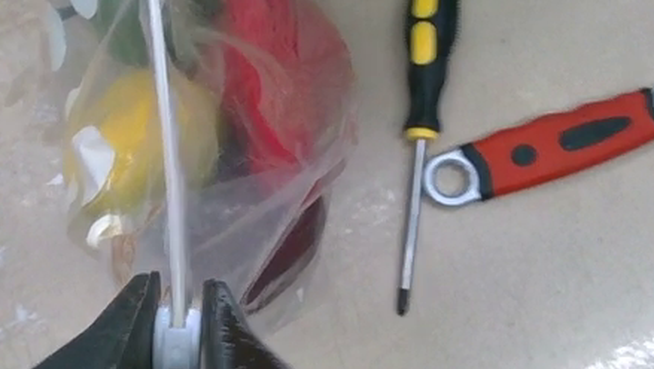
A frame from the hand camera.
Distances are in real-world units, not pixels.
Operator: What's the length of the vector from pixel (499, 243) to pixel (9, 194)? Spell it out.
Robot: twenty-nine centimetres
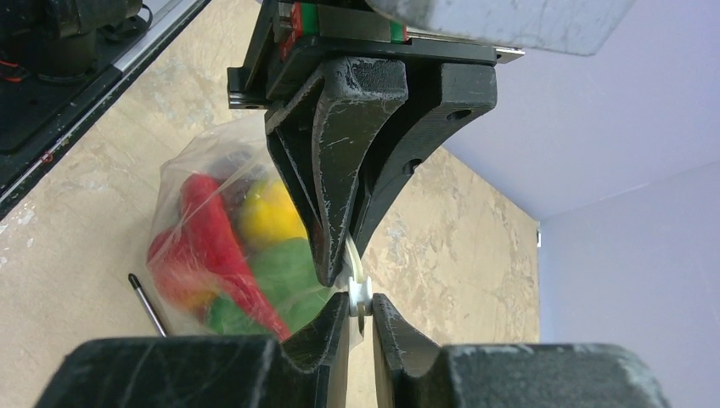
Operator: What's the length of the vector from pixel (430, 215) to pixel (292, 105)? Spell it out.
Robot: forty-seven centimetres
